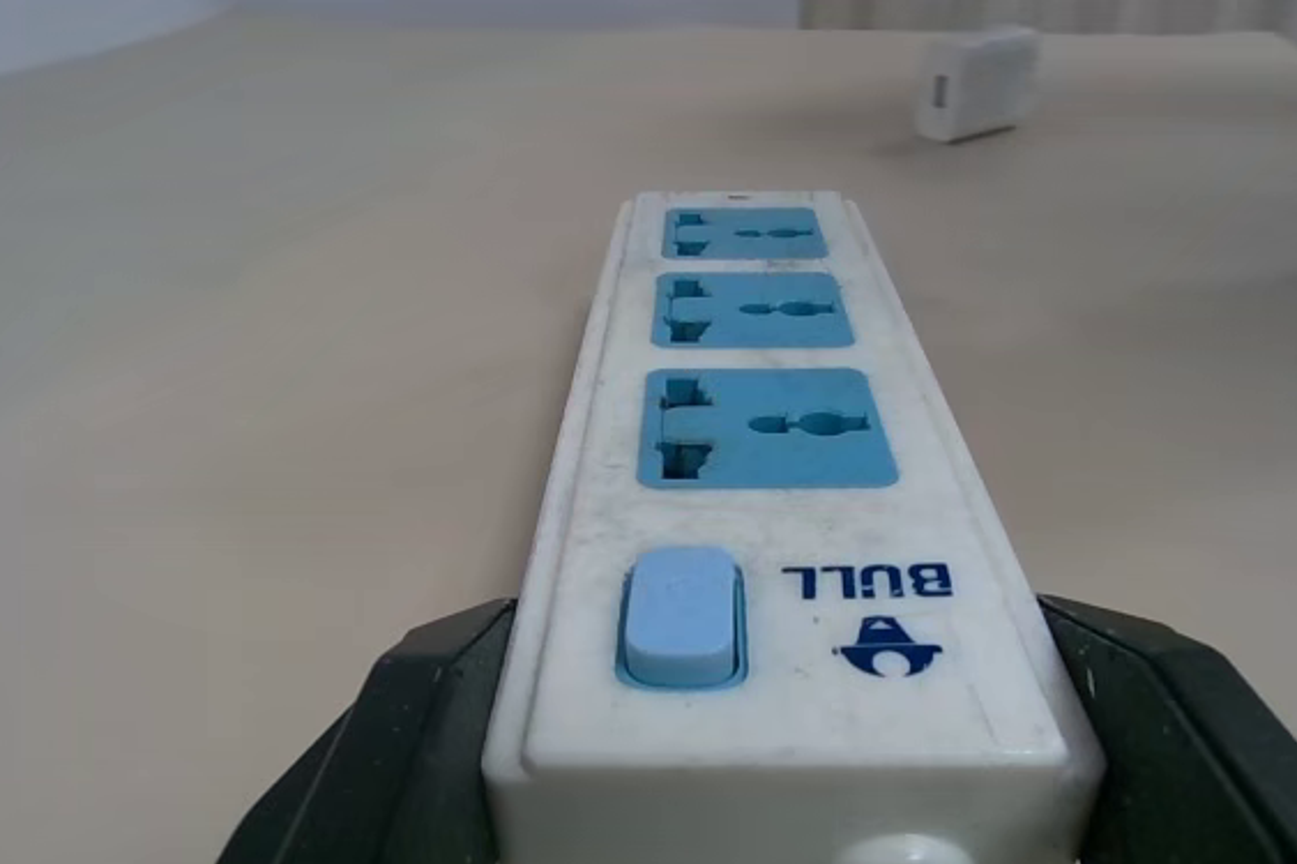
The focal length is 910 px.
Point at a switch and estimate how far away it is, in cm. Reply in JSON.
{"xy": [680, 609], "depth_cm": 8.9}
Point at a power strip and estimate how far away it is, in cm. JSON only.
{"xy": [789, 701], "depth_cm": 8.4}
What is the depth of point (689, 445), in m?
0.123
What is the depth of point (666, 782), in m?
0.079
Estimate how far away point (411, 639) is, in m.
0.088
